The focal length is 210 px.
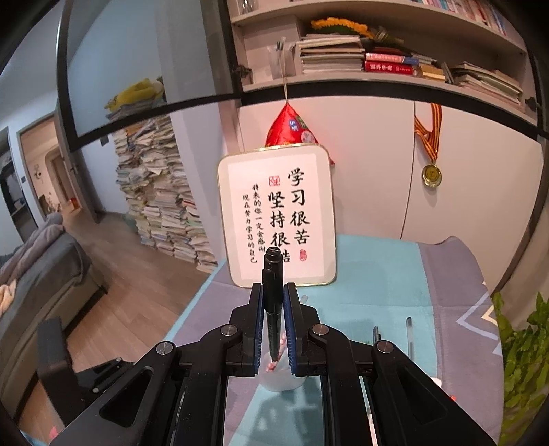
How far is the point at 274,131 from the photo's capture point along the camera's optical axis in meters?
0.500

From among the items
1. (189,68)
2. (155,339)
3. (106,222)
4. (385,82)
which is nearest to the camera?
(385,82)

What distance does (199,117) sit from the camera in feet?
1.891

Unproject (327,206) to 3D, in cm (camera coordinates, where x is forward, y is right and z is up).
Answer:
(33.8, 9.0, 4.6)

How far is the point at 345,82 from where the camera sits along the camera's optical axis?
43.4cm

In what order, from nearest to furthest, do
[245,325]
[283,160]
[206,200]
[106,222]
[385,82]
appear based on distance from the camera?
[245,325], [283,160], [385,82], [206,200], [106,222]

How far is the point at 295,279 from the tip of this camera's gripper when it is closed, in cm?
24.6

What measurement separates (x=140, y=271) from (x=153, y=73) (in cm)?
132.8

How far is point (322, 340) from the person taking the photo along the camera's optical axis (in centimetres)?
7.2

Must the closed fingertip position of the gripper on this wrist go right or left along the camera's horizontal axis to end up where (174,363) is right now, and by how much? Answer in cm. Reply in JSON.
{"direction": "left", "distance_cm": 3.6}

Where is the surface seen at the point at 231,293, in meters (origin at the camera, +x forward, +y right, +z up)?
(0.379, -0.077, -0.110)

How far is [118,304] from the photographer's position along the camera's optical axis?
105.3cm

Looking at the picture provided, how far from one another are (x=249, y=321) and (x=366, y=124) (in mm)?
562

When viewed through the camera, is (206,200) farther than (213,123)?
Yes

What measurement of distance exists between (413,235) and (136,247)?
1.931 meters

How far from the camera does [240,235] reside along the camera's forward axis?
369 mm

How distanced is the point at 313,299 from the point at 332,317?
1.92 inches

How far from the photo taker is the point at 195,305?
14.31 inches

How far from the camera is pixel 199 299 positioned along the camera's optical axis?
374 millimetres

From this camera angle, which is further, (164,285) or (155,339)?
(164,285)

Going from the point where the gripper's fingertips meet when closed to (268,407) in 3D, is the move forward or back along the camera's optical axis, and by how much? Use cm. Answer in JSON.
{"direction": "forward", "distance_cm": 7.6}

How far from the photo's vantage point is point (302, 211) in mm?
345

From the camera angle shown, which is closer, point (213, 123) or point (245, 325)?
point (245, 325)

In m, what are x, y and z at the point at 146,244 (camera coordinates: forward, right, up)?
(1.554, -1.059, -0.086)

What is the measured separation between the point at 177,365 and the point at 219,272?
1.240ft

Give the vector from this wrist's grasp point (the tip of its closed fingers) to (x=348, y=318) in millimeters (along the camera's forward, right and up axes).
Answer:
(172, 119, -96)

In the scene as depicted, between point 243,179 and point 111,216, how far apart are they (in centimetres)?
298.2
